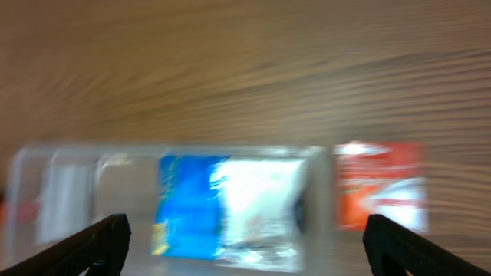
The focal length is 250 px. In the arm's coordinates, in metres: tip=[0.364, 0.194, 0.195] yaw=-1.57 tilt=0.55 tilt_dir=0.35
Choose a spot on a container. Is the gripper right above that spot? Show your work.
Container: at (77, 183)
Going straight down, the gripper lands at: (276, 184)
Offset right in the image ≈ -0.269 m
Offset up in the image ≈ -0.010 m
Image right, in the arm's axes = (cos(yaw), sin(yaw)) = (cos(-1.57), sin(-1.57)) = (0.001, -1.000)
Image up, in the arm's axes = (-sin(yaw), cos(yaw)) = (1.000, 0.001)
Move = offset right · image right + offset up · image up = -0.269 · (0.001, -1.000) + (-0.010) · (1.000, 0.001) = (-0.010, 0.269) m
Target = tip + move = (0.364, 0.194) + (-0.010, 0.269) = (0.354, 0.463) m
Distance to move = √((-0.010)² + 0.269²) = 0.269 m
Lined up (within 0.02 m)? 0.269 ≥ 0.02, so no
